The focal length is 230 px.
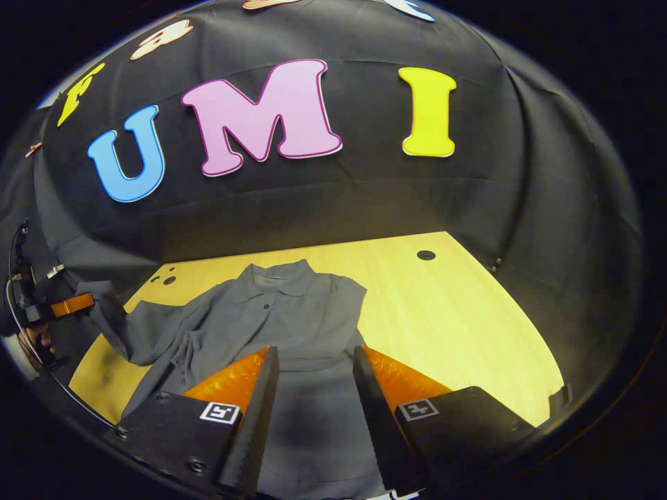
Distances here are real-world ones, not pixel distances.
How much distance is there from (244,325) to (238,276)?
19.8 centimetres

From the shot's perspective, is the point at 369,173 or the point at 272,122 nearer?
the point at 272,122

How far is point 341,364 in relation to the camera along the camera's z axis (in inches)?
11.97

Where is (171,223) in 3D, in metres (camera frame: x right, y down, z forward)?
(-0.496, -0.099, 0.554)

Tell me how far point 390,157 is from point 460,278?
0.382 m

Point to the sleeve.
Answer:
[119, 326]

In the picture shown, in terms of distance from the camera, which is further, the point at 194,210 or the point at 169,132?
the point at 194,210

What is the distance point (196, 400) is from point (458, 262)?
2.066 feet

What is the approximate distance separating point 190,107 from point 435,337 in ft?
2.488

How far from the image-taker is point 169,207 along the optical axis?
20.23 inches

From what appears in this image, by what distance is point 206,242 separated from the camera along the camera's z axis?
0.633m

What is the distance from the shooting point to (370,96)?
1.293 ft

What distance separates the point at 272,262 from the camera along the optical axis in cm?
64.2

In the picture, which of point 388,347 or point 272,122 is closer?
point 388,347

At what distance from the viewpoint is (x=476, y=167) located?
54.0 cm

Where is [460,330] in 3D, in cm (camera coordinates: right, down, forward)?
(23.9, 16.5, 33.9)

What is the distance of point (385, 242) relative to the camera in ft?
2.236

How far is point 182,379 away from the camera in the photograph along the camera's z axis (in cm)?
24.9
